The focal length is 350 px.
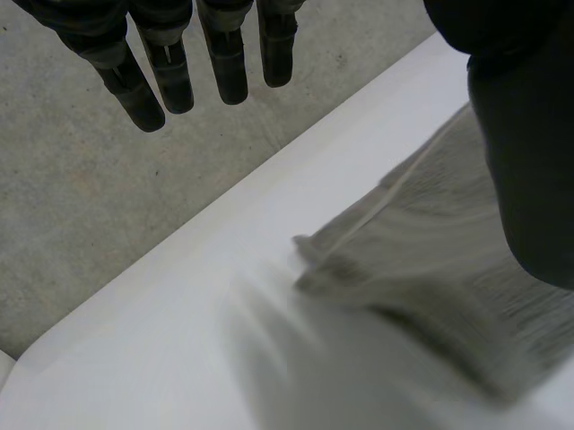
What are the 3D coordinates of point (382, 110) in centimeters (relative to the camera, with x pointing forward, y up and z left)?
(56.5, 17.3, -15.2)

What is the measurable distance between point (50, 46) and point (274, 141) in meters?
0.381

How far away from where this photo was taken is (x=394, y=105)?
0.559m

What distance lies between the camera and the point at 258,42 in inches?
25.00

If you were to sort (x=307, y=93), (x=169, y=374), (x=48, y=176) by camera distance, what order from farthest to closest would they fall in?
(x=307, y=93) > (x=48, y=176) > (x=169, y=374)

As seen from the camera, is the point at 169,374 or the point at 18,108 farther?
the point at 18,108

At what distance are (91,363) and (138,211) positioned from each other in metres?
0.282

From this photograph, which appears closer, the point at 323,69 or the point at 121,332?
the point at 121,332

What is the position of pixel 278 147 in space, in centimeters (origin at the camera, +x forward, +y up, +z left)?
(68.8, 13.8, 1.8)

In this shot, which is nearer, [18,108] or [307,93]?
[18,108]

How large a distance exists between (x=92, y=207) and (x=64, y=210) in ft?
0.136

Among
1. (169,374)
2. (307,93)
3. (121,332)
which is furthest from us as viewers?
(307,93)

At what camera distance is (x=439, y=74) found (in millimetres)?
567

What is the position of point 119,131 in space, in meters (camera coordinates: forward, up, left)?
(0.571, 0.142, 0.274)

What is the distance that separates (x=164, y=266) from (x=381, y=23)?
0.649 meters

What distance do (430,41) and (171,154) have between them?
59.4 cm

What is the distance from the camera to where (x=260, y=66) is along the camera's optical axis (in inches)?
25.36

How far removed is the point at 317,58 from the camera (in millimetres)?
690

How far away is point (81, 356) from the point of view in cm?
41.8

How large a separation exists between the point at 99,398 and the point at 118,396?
0.104 feet

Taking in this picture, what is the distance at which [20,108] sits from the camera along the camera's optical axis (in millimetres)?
512

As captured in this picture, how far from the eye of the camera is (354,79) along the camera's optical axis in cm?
73.2

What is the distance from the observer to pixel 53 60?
517 mm
